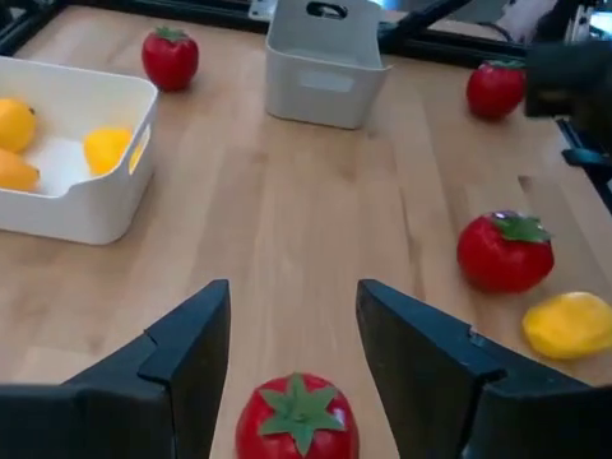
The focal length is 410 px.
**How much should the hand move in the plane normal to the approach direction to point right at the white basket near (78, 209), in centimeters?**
The gripper should go 14.3 cm left and 3.3 cm down.

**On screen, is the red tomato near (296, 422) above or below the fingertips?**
In the image, the red tomato near (296, 422) is below the fingertips.

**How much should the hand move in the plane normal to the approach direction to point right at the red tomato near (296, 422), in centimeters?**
To line the gripper up with the red tomato near (296, 422) in its own frame, it should move 1.0 cm right and 10.7 cm down.

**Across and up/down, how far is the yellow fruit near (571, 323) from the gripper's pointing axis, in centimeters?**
In the gripper's own frame, pointing the fingers straight at the yellow fruit near (571, 323) calls for a shift of 21.7 cm right and 10.6 cm down.

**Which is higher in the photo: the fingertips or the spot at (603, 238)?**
In the photo, the spot at (603, 238) appears higher than the fingertips.

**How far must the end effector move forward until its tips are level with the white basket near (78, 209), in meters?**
Roughly 0.197 m ahead of the tips.

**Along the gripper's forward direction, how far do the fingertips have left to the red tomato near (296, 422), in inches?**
The red tomato near (296, 422): 2.7 in.

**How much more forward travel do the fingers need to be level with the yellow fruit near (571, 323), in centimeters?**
The yellow fruit near (571, 323) is 16.0 cm ahead.

